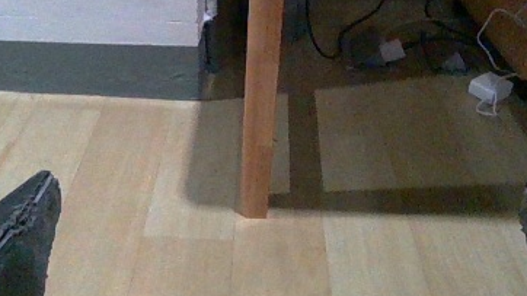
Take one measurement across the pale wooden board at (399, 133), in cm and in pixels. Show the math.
Real size ~ 35.5 cm
Opposite edges: (319, 136), (519, 130)
Apparent size = sqrt((519 - 319)**2 + (136 - 130)**2) = 200 px
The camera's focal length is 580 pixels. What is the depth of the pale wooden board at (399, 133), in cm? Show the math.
Distance from the camera = focal length * real size / apparent size = 580 * 35.5 / 200 = 103.0 cm
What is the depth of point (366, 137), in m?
0.983
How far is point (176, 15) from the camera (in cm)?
99.3
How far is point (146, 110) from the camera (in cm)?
103.8
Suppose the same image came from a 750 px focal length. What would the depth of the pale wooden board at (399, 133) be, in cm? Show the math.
Distance from the camera = focal length * real size / apparent size = 750 * 35.5 / 200 = 133.1 cm
